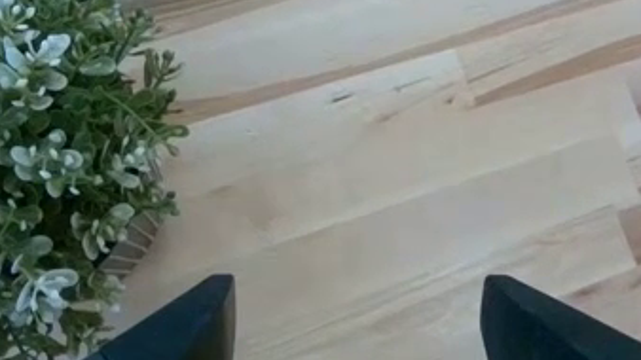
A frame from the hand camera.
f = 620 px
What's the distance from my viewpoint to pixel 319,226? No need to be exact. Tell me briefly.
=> Looks like 38cm.
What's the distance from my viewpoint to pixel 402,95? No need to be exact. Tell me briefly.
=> Looks like 41cm.
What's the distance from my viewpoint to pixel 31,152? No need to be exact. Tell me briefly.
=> Looks like 17cm.
